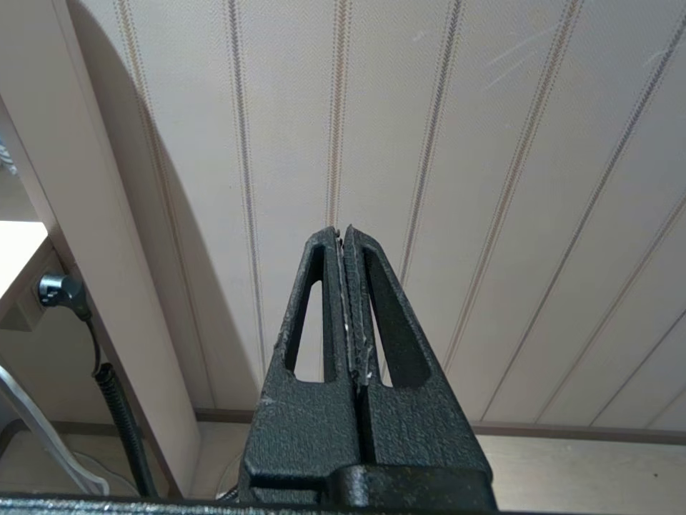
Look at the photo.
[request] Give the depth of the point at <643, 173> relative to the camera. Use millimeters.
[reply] 585
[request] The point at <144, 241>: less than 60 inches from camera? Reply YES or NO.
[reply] YES
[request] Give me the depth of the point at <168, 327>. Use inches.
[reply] 32
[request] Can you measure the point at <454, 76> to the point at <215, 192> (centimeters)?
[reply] 34
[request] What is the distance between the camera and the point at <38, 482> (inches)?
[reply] 36
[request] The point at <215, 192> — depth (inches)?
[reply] 25
